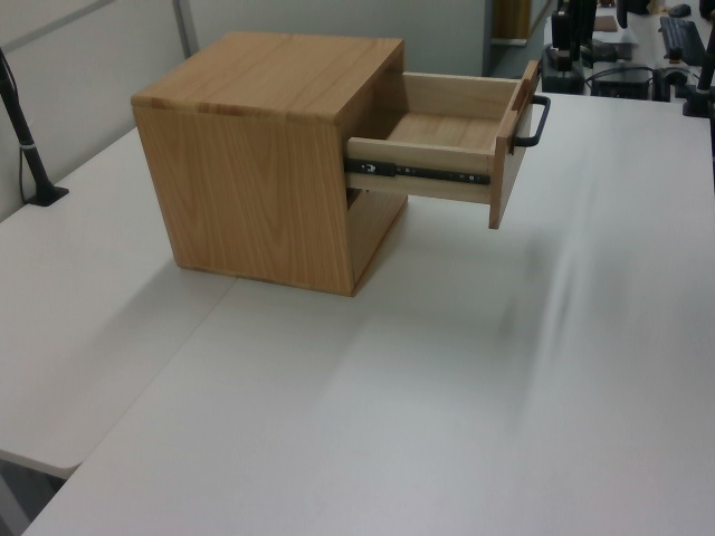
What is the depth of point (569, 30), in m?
1.006
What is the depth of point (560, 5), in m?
1.007
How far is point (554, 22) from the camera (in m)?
1.002
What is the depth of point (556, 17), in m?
0.995
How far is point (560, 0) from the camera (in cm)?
100.6
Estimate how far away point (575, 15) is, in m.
1.022
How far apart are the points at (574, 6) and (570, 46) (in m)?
0.057
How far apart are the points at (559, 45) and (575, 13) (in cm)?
5.1
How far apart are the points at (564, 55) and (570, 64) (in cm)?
1.8
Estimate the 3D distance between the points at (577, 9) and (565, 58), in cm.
7.2
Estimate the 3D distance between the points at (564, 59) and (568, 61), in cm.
0.9
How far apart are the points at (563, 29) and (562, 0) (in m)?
0.045
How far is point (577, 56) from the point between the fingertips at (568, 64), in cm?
2.6
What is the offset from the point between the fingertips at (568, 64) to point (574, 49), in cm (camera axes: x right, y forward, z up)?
1.3, 0.6, 2.5
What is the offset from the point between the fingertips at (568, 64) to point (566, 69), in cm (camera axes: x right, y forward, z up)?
-0.9, -2.4, -1.6
